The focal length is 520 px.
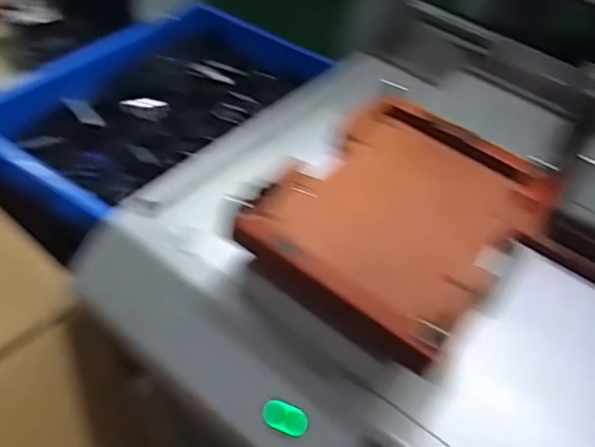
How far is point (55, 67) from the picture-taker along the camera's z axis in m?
0.63

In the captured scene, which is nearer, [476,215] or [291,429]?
[291,429]

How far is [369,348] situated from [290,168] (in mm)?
140

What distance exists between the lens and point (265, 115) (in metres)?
0.51

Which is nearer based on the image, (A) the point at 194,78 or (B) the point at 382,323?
(B) the point at 382,323

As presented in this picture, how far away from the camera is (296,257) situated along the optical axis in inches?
13.01

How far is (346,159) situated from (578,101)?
0.28m

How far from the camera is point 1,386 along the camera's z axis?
381mm

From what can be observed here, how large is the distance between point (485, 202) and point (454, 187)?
0.083 feet

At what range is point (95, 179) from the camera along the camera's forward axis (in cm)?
60.7

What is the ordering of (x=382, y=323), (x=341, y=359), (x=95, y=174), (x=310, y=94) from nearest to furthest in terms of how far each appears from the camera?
(x=382, y=323) → (x=341, y=359) → (x=310, y=94) → (x=95, y=174)

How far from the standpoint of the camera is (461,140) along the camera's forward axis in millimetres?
438

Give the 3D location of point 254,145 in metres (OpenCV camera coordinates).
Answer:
(-0.040, -0.072, 0.487)

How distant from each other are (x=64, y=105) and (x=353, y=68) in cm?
36.0

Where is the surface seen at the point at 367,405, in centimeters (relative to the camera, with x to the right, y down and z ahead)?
(4.4, 11.4, 33.3)

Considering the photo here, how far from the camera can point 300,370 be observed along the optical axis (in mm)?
350

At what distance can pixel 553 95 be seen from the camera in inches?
21.60

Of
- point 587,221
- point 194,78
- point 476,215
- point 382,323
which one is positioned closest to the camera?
point 382,323

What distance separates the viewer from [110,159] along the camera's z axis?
25.31 inches

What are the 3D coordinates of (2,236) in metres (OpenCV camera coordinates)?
(-0.324, 0.014, 0.557)

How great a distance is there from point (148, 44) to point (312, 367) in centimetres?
55.9

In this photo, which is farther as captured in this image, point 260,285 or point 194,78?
point 194,78

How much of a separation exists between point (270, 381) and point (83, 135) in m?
0.44
